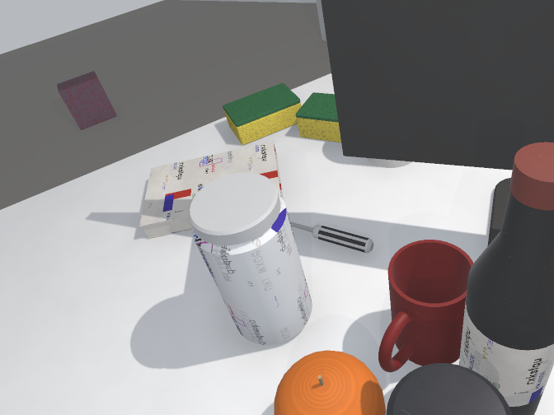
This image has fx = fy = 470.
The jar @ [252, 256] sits 349 millimetres from the camera.
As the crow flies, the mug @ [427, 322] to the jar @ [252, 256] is 140 millimetres.
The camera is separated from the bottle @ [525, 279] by 236 millimetres.
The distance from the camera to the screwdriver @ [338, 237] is 496 millimetres.
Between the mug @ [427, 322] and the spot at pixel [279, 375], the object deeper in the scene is the spot at pixel [279, 375].
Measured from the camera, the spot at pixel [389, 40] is 373 millimetres away.
